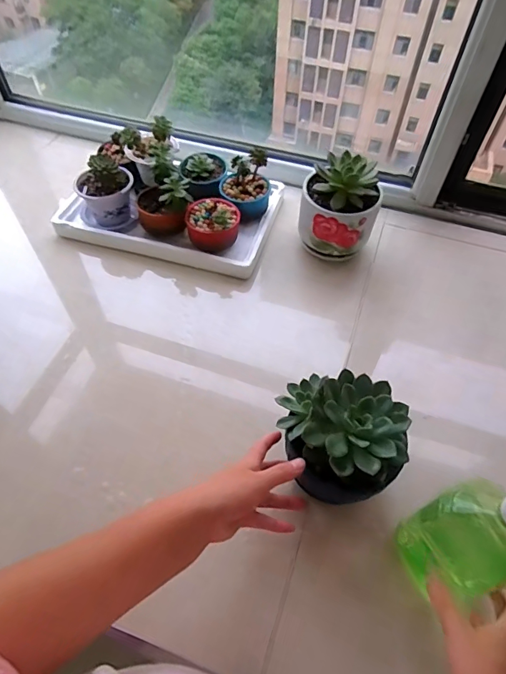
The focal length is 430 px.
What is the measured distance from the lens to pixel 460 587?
418mm

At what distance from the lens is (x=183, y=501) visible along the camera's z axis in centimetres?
40.9

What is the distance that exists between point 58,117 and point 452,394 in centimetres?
116.0

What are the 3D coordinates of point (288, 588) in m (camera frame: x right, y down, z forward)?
(0.042, 0.296, 0.503)

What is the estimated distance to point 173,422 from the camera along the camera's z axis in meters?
0.620

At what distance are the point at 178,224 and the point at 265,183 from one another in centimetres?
19.1

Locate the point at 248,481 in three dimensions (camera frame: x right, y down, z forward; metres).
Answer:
(-0.004, 0.148, 0.438)

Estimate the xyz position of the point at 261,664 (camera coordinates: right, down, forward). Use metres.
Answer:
(0.009, 0.353, 0.461)

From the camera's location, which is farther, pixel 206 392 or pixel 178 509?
pixel 206 392

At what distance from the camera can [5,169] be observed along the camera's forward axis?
1.124 metres

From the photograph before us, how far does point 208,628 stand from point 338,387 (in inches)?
12.46

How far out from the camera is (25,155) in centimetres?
113.8

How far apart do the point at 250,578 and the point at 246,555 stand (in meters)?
0.025

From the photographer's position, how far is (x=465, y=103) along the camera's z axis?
0.711 meters

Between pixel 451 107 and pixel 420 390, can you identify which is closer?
pixel 420 390

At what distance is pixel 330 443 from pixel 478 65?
0.633 meters

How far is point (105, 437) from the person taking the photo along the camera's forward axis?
1.970ft

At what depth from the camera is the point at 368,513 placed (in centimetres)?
55.5

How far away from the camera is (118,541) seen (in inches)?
15.02

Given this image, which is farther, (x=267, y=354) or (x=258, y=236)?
(x=258, y=236)

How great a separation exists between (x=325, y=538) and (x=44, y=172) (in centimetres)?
117.2

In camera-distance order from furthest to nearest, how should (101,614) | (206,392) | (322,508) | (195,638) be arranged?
(206,392) > (322,508) > (195,638) > (101,614)

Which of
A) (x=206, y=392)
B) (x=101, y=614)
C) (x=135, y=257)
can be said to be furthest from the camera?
(x=135, y=257)
